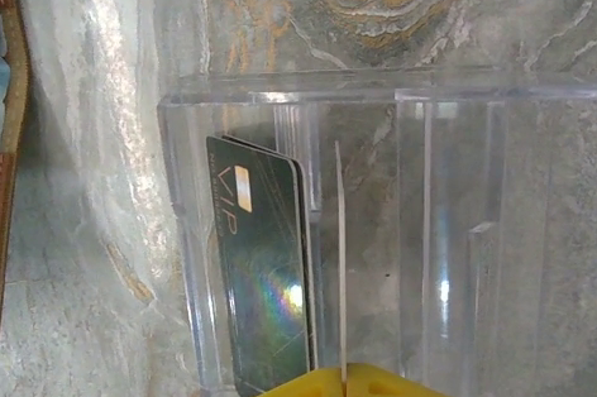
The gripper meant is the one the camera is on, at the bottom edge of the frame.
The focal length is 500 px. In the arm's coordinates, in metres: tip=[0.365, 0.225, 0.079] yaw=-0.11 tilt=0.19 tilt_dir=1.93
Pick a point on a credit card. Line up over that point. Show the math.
Credit card: pixel (256, 185)
Going straight down, the gripper lands at: (356, 258)
Gap right in the picture ~ -0.022 m
Gap up in the picture ~ 0.032 m
Picture right, in the arm's axes = (cos(yaw), sin(yaw)) = (cos(-0.11), sin(-0.11)) = (0.994, -0.110)
Picture up, in the arm's axes = (-sin(yaw), cos(yaw)) = (0.110, 0.994)
Move = gap right * picture right + gap up * picture up = -0.022 * (0.994, -0.110) + 0.032 * (0.110, 0.994) = (-0.018, 0.034) m
Goal = tip + move = (0.365, 0.225) + (-0.018, 0.034) = (0.347, 0.259) m
Length of the move = sqrt((-0.018)**2 + 0.034**2) = 0.038 m
Lined up already (within 0.02 m)? 0.038 >= 0.02, so no
